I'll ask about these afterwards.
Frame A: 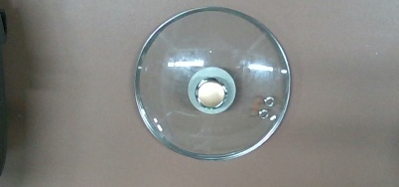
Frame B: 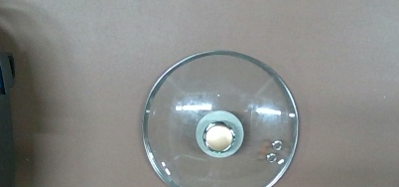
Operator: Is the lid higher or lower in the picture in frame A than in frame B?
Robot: Higher
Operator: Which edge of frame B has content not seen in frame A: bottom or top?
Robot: Top
